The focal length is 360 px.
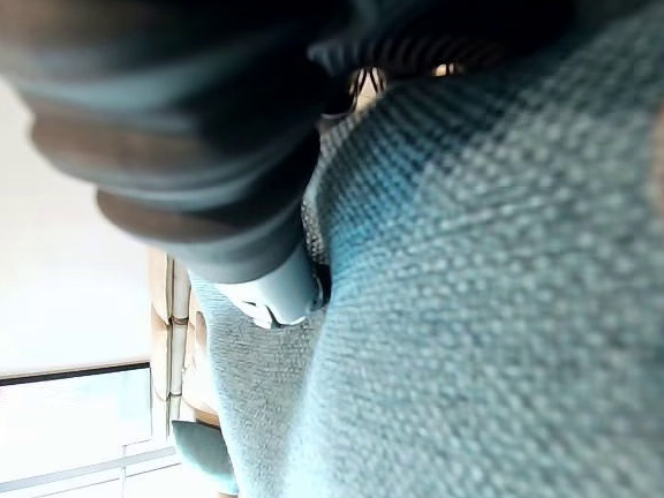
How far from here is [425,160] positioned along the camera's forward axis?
2.95 inches

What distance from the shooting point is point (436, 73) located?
78 millimetres

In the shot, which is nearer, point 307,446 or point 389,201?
point 389,201

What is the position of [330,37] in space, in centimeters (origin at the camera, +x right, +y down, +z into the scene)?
(0.0, -3.6, 6.3)

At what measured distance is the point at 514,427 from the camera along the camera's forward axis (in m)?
0.061

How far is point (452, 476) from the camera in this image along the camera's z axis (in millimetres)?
68

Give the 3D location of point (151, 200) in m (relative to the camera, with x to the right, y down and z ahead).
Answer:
(-0.033, -0.009, 0.065)

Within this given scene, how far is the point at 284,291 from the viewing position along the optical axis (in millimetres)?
101

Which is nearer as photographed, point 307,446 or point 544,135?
point 544,135

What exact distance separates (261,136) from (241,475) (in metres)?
0.135

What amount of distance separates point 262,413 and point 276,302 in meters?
0.056

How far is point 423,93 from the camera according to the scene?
7.7 centimetres

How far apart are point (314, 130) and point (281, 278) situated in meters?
0.040

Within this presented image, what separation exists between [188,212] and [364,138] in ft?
0.143

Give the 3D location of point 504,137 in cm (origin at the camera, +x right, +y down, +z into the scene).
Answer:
(3.0, -1.9, 6.5)

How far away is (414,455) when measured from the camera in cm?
7.6

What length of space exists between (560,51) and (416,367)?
0.063m

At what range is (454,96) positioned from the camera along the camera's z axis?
0.073 metres

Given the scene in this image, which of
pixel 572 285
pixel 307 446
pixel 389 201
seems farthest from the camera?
pixel 307 446

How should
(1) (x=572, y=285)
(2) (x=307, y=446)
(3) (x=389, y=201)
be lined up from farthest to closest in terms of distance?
(2) (x=307, y=446), (3) (x=389, y=201), (1) (x=572, y=285)

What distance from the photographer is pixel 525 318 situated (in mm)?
62

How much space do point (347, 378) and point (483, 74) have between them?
7.6cm
